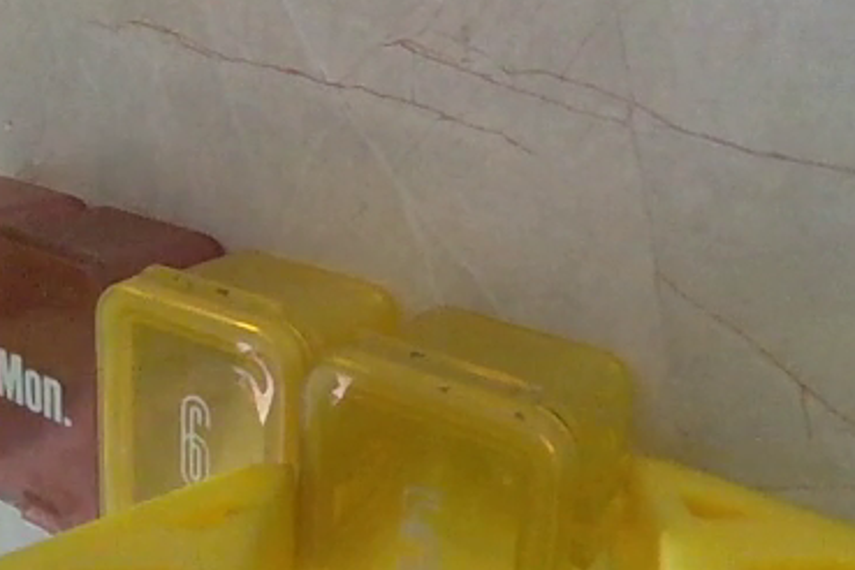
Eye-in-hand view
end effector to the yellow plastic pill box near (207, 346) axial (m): 0.01
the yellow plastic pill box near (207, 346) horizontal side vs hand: left
